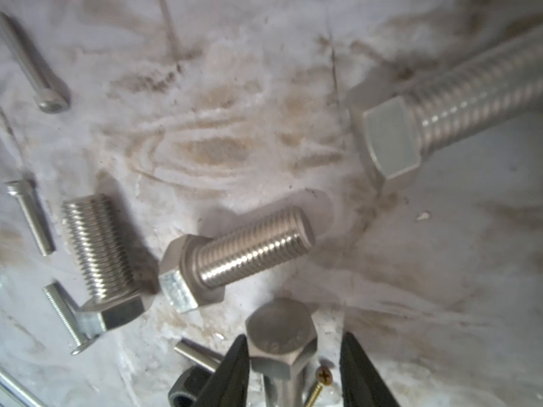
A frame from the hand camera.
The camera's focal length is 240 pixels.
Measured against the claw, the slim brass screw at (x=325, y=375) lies right.
